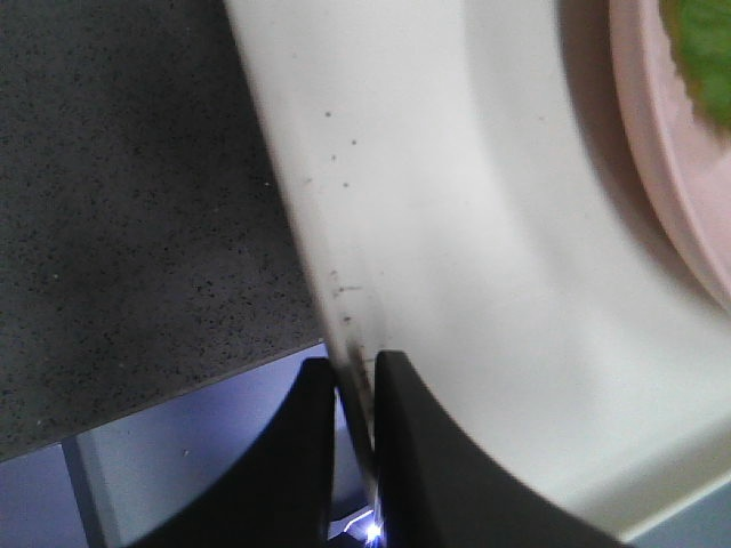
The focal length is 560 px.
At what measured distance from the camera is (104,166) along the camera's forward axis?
0.29m

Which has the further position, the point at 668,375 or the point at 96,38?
the point at 96,38

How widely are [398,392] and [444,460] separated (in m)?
0.02

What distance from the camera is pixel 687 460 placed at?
0.509 feet

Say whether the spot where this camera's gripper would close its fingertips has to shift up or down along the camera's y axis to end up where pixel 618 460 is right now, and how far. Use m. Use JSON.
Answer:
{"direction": "down", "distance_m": 0.028}

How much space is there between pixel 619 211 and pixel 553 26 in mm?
51

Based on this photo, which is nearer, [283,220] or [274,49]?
[274,49]

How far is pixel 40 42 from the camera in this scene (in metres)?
0.30

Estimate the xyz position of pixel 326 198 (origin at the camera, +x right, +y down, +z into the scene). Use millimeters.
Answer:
(-6, -11, 130)

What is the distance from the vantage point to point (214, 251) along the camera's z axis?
304 millimetres

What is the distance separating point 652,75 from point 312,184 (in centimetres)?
8.7

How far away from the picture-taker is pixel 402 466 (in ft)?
0.25

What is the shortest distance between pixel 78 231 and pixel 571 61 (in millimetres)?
244

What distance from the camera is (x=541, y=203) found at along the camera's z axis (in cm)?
14.5

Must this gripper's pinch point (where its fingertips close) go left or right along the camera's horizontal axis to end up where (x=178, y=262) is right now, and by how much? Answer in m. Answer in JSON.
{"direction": "left", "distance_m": 0.093}

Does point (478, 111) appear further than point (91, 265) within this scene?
No

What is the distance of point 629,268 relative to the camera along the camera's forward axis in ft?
0.50

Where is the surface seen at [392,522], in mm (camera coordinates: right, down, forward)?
(5, 37, 76)

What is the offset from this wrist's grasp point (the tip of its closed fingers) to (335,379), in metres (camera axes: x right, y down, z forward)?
(-0.004, -0.006, -0.019)

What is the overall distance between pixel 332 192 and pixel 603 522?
11.0cm

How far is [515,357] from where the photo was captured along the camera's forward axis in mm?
144

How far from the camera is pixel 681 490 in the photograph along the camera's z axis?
0.15 metres

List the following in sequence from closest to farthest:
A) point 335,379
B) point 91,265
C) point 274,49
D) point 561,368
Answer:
point 335,379, point 274,49, point 561,368, point 91,265

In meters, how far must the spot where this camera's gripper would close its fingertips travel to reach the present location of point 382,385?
0.02

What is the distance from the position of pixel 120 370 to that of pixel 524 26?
247mm

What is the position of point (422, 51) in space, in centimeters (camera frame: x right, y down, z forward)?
(1.6, -4.6, 13.4)

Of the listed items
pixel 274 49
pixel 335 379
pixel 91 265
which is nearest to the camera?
pixel 335 379
